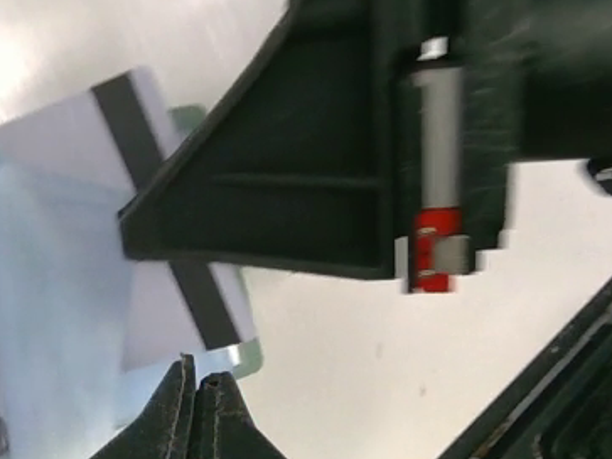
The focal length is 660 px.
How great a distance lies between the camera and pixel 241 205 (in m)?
0.18

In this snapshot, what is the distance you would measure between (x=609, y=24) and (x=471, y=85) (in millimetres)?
29

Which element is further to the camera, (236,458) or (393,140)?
(393,140)

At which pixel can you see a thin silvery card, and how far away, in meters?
(73, 132), 0.183 meters

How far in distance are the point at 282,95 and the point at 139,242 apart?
59 mm

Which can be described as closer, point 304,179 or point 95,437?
point 304,179

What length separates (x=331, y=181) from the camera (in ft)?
0.54

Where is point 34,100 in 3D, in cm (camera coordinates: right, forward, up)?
(-8.9, 21.3, 4.2)

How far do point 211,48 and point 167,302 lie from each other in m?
0.11

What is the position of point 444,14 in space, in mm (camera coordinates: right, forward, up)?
(27, 141, 43)

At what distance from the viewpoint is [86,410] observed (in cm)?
20.7

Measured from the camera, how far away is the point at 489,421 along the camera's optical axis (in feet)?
1.17

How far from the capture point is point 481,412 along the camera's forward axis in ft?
1.13

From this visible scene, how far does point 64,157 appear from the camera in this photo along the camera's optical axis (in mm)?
185

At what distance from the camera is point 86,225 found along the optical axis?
0.20m

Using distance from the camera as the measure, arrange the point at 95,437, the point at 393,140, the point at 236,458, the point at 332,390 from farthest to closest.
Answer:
1. the point at 332,390
2. the point at 95,437
3. the point at 393,140
4. the point at 236,458

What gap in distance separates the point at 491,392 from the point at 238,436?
0.28 m

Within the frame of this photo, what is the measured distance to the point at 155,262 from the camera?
7.64 inches
